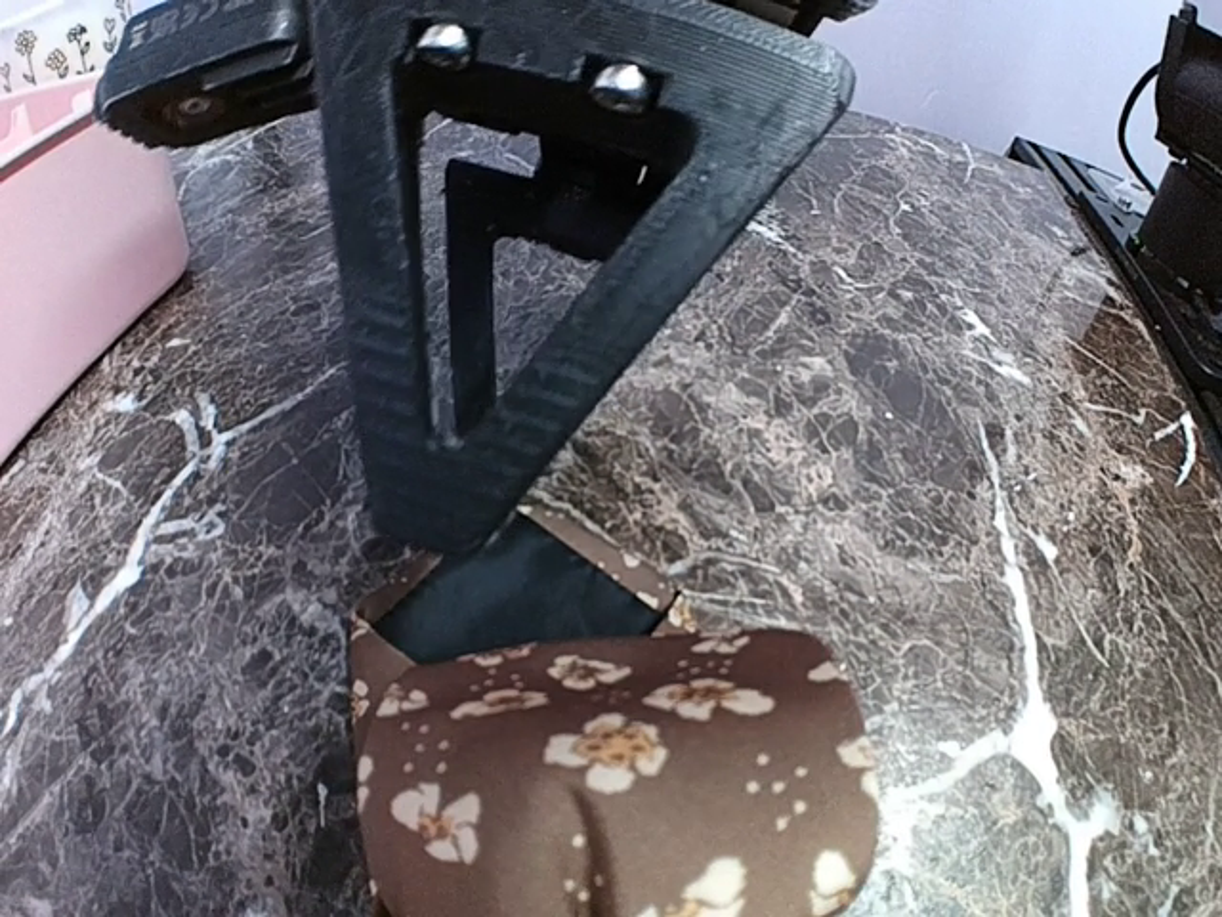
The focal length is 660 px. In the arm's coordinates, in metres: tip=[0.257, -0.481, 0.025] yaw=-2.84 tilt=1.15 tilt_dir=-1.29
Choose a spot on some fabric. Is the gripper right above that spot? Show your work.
Fabric: at (680, 774)
Going straight down, the gripper lands at: (610, 808)
Offset right in the picture ≈ 0.003 m
Offset up in the picture ≈ -0.006 m, ignoring height (the point only appears above the landing spot because of the viewpoint)
Picture right, in the arm's axes = (cos(yaw), sin(yaw)) = (cos(-2.84), sin(-2.84)) = (-0.955, -0.297)
Picture up, in the arm's axes = (-sin(yaw), cos(yaw)) = (0.297, -0.955)
Move = offset right · picture right + offset up · picture up = 0.003 · (-0.955, -0.297) + (-0.006) · (0.297, -0.955) = (-0.005, 0.005) m
New position = tip + move = (0.257, -0.481) + (-0.005, 0.005) = (0.252, -0.476) m
Length of the move = √((-0.005)² + 0.005²) = 0.007 m
Lined up (within 0.02 m)? 0.007 < 0.02, so yes
